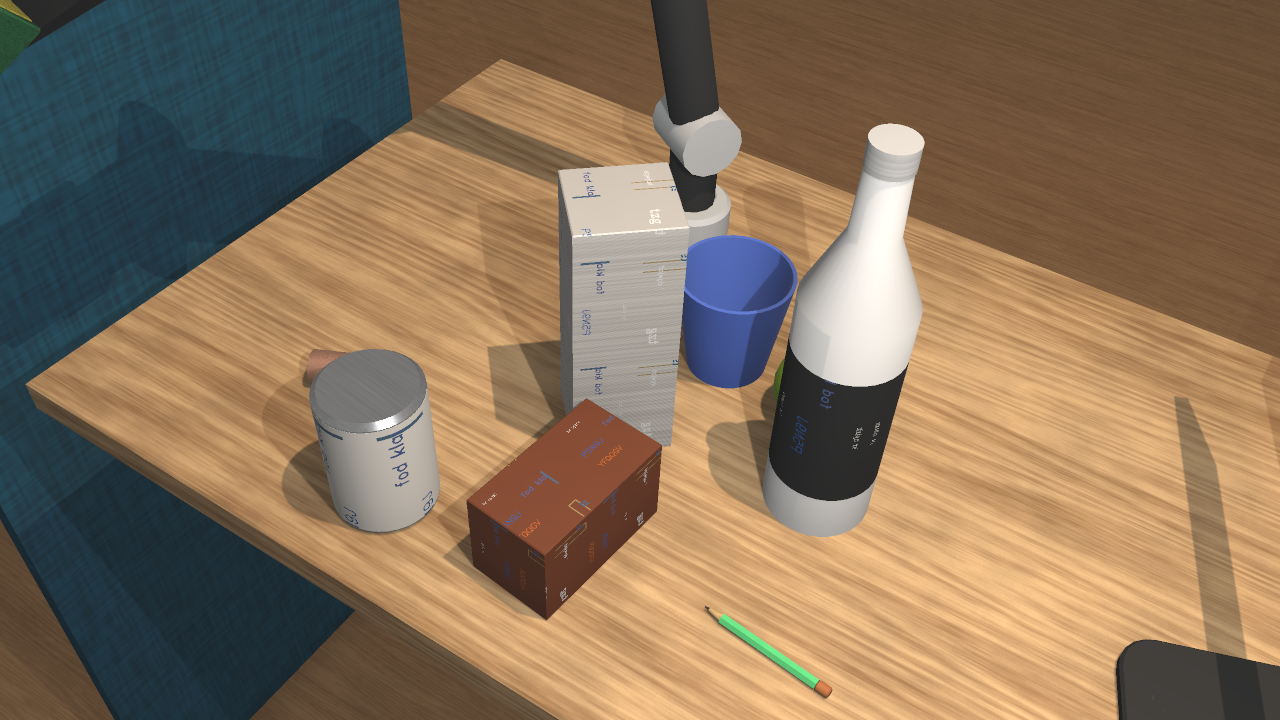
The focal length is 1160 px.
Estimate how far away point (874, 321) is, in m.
0.67
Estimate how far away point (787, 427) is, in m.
0.75
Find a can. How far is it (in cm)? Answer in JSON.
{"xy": [376, 439], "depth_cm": 72.3}
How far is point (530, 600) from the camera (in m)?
0.75
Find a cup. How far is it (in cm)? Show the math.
Pixel: (739, 287)
Edges: (732, 387), (745, 236)
Apparent span = sqrt((745 - 732)^2 + (387 - 236)^2) = 152 px
Physical span: about 11.7 cm
Depth = focal length * physical span / apparent span = 1160 * 11.7 / 152 = 89.3 cm
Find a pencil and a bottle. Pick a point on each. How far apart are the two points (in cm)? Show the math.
Pencil: pixel (772, 653), depth: about 73.0 cm
Bottle: pixel (848, 352), depth: about 68.1 cm
Difference in the image plane: about 19.3 cm
Depth difference = 73.0 - 68.1 = 4.9 cm
Total distance = sqrt(difference in the image plane^2 + depth difference^2) = sqrt(19.3^2 + 4.9^2) = 19.9 cm
